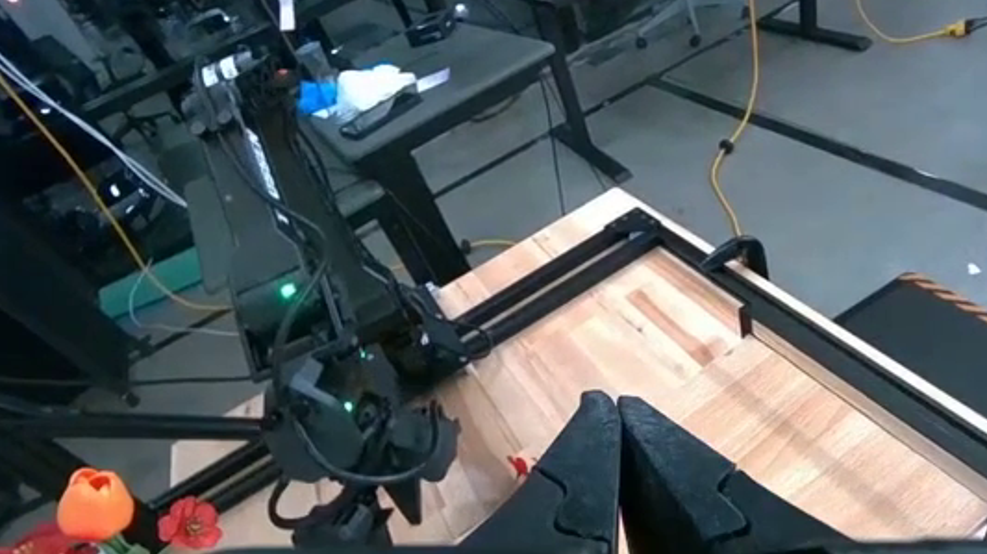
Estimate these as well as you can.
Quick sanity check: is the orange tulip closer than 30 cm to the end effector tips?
No.
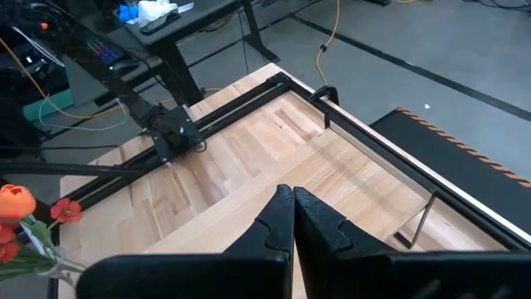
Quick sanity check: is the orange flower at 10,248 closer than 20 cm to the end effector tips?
No.
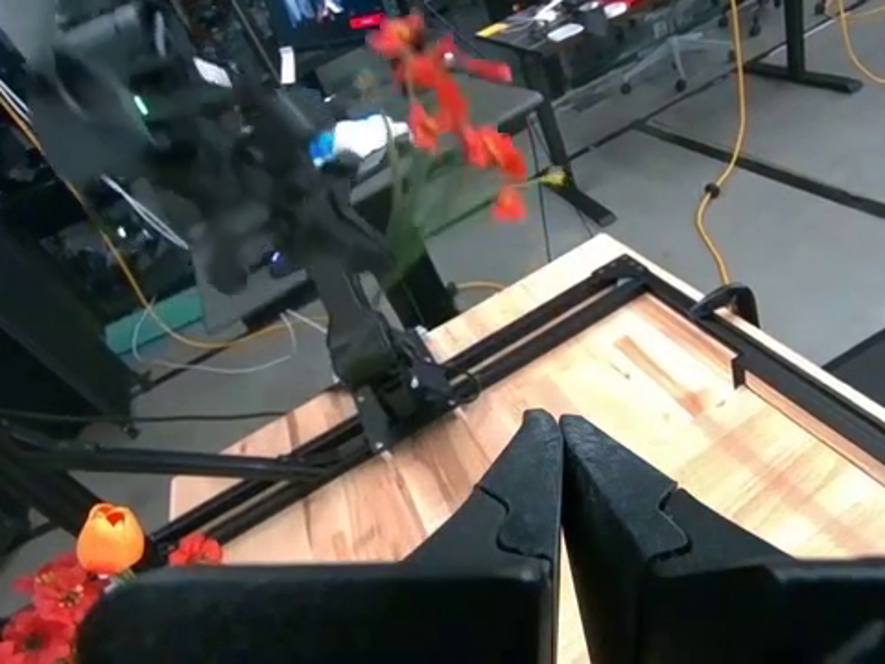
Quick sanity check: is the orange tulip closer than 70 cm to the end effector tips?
Yes.
